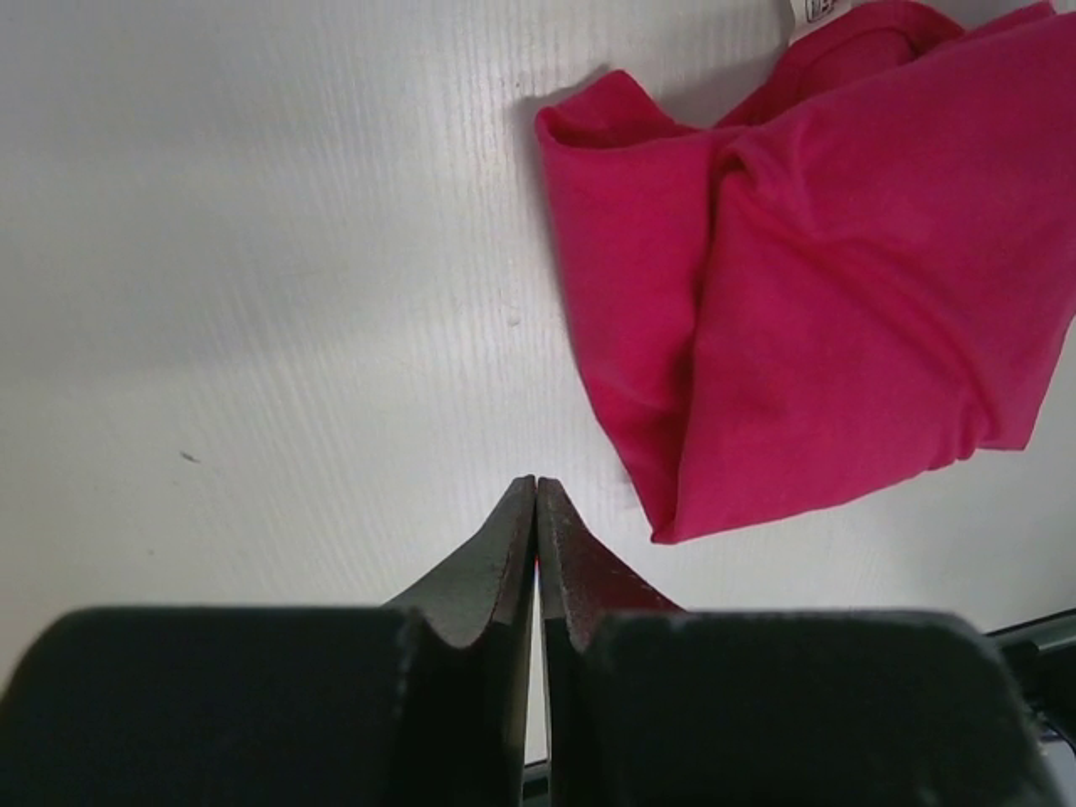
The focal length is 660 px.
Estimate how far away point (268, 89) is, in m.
0.194
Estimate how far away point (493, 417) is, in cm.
27.3
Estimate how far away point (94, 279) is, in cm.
20.9
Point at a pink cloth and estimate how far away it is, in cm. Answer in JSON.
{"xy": [819, 286], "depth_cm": 22.6}
